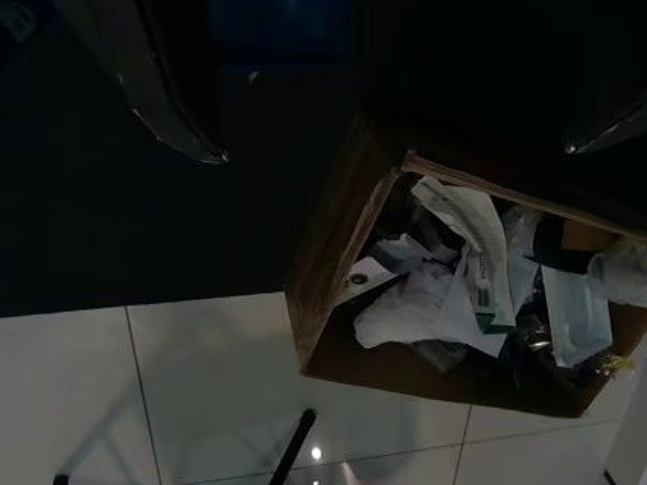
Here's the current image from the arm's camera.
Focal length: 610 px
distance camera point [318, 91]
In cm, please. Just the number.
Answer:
67.0
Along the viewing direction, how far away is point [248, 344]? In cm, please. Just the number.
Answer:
86.3
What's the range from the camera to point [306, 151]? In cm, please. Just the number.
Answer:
70.8
